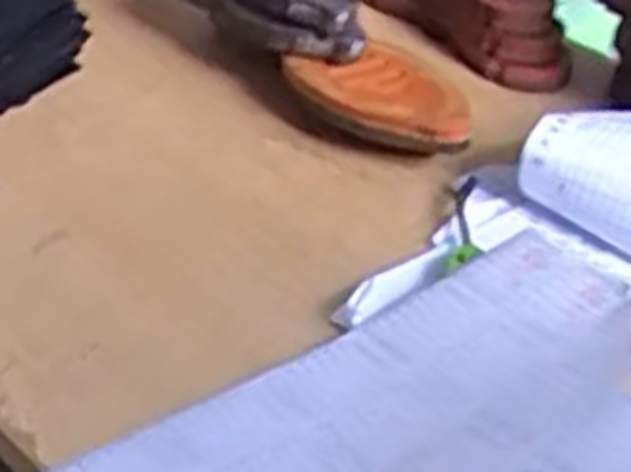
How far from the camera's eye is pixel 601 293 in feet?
2.501

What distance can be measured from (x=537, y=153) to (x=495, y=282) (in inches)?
5.34

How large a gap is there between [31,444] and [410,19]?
0.627 metres

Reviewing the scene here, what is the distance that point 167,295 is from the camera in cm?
82.4

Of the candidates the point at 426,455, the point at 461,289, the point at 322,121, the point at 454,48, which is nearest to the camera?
the point at 426,455

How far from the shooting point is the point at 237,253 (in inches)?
33.89

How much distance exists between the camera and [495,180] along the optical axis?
3.127 ft

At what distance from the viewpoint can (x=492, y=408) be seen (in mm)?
692

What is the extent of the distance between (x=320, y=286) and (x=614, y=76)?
43.3 centimetres

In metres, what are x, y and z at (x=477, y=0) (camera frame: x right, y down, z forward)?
(0.139, -0.202, 1.091)

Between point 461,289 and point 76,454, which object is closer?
point 76,454

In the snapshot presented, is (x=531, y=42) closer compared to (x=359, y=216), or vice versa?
(x=359, y=216)

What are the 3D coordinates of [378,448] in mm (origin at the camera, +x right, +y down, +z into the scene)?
(34, 113, 688)

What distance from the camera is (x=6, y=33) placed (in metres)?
0.965

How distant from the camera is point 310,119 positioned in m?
1.013

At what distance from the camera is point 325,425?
713 mm

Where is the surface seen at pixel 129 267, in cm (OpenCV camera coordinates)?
(-12.0, 2.0, 84.5)

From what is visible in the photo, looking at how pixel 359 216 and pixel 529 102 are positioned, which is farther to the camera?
pixel 529 102

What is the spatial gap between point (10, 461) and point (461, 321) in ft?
0.879

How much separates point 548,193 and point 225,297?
24.2cm

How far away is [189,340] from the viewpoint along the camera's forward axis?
781 mm

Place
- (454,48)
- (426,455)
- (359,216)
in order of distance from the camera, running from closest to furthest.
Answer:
(426,455)
(359,216)
(454,48)

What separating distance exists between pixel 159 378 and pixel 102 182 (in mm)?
230
